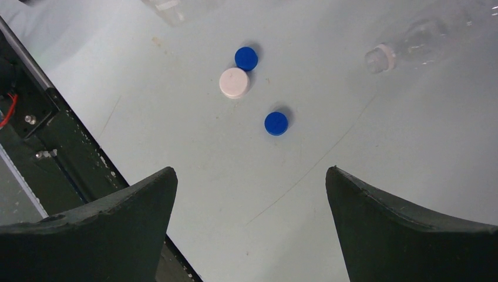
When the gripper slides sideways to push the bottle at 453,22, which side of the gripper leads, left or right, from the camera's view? right
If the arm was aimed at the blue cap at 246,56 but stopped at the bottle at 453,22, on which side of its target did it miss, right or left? right
